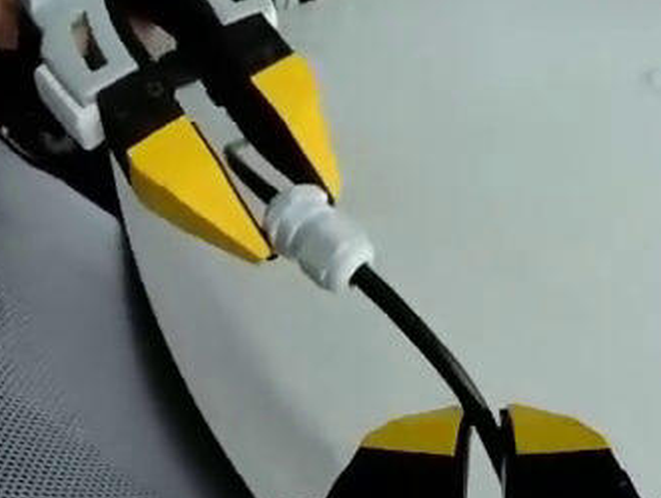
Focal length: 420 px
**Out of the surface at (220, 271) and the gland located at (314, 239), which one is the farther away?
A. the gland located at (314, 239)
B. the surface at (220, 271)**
B

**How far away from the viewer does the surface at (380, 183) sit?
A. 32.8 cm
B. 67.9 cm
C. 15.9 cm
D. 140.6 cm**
A

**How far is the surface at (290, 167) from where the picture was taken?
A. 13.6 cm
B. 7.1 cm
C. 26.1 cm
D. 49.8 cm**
A

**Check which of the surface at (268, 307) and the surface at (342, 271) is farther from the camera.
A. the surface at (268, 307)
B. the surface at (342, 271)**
A

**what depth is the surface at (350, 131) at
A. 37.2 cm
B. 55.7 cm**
A

